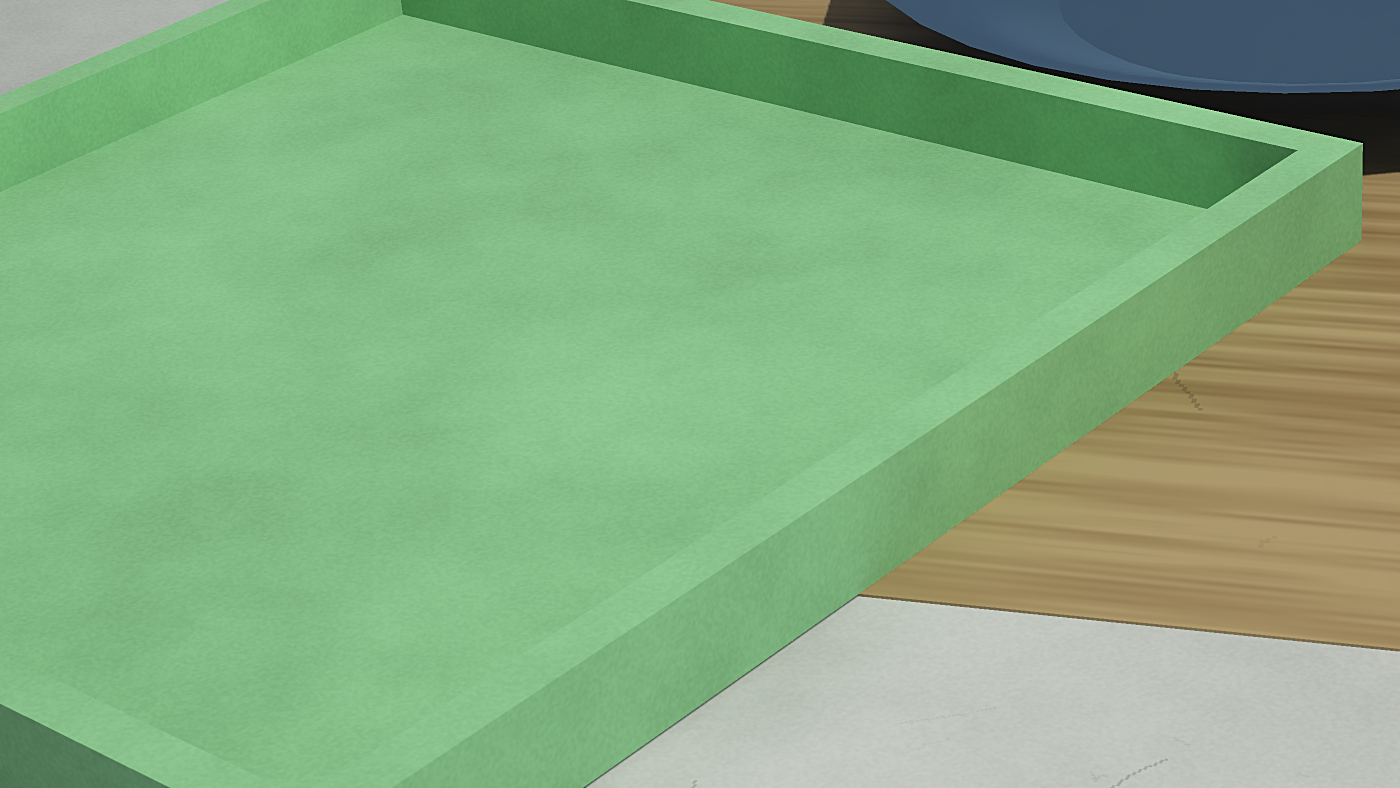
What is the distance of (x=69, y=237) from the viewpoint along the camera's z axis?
0.555 m

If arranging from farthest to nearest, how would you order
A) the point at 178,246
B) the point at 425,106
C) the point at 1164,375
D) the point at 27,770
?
the point at 425,106, the point at 178,246, the point at 1164,375, the point at 27,770

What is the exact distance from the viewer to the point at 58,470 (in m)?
0.475

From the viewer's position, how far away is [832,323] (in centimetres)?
49.8

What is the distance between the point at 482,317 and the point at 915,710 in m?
0.137

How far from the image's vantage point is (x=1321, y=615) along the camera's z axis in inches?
16.28

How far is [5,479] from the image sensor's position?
474 millimetres

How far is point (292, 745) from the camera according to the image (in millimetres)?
401

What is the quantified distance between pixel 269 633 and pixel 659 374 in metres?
0.088

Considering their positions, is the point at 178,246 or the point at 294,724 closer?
the point at 294,724

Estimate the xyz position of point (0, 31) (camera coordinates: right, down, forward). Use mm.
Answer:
(-151, -78, 668)

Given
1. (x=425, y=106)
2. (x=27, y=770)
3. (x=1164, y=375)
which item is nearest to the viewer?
(x=27, y=770)

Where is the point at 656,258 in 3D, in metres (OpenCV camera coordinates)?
(-0.007, -0.023, 0.526)

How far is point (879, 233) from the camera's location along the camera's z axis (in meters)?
0.527

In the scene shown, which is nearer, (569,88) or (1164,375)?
(1164,375)

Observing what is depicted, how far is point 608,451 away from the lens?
465 millimetres

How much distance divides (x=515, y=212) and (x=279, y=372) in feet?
0.220

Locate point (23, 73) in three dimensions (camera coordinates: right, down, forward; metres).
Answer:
(-0.140, -0.067, 0.643)

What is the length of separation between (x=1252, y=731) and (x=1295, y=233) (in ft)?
0.424

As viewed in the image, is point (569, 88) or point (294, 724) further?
point (569, 88)

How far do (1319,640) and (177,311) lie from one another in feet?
0.691

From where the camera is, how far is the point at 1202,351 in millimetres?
484

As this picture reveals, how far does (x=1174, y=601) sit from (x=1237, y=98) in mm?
166
